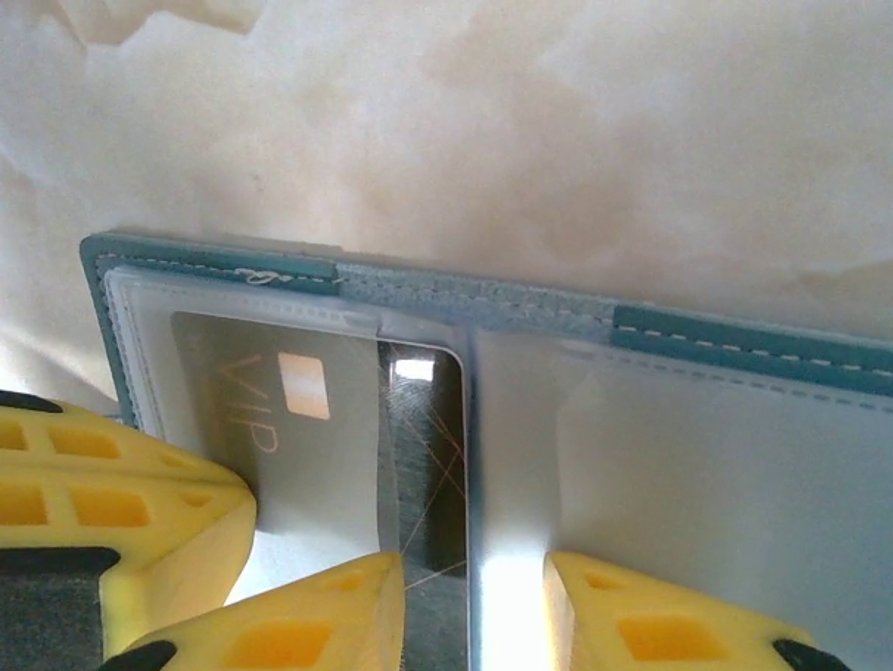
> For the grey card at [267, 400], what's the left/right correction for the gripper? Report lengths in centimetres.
Approximately 3.7 cm to the left.
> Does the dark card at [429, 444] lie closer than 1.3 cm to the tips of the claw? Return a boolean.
false
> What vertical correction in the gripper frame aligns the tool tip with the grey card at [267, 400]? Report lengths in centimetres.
You'd move 2.1 cm up.
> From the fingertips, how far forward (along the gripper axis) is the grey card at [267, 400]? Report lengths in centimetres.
Roughly 2.1 cm.
